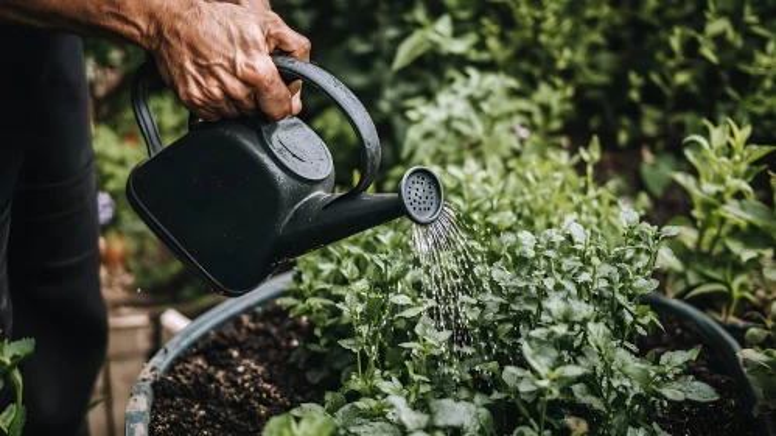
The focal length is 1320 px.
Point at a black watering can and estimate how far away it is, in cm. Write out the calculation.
Pixel: (263, 187)
Edge pixels: (126, 190), (440, 184)
Size in pixels = sqrt((440 - 126)^2 + (190 - 184)^2) = 314 px
True size: about 36.7 cm
Depth = focal length * true size / size in pixels = 1320 * 36.7 / 314 = 154.3 cm
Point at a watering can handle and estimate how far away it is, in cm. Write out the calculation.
Pixel: (285, 72)
Edge pixels: (132, 91), (372, 122)
Size in pixels = sqrt((372 - 132)^2 + (122 - 91)^2) = 242 px
True size: about 26.6 cm
Depth = focal length * true size / size in pixels = 1320 * 26.6 / 242 = 145.1 cm
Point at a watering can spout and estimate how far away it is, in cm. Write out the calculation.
Pixel: (361, 214)
Edge pixels: (279, 239), (440, 189)
Size in pixels = sqrt((440 - 279)^2 + (239 - 189)^2) = 169 px
True size: about 19.1 cm
Depth = focal length * true size / size in pixels = 1320 * 19.1 / 169 = 149.2 cm
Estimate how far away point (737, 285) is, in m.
1.985
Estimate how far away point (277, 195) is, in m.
1.519
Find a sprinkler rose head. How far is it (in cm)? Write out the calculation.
Pixel: (422, 195)
Edge pixels: (415, 167), (426, 223)
Size in pixels = sqrt((426 - 415)^2 + (223 - 167)^2) = 57 px
True size: about 6.3 cm
Depth = focal length * true size / size in pixels = 1320 * 6.3 / 57 = 145.9 cm
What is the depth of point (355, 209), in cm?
149.2
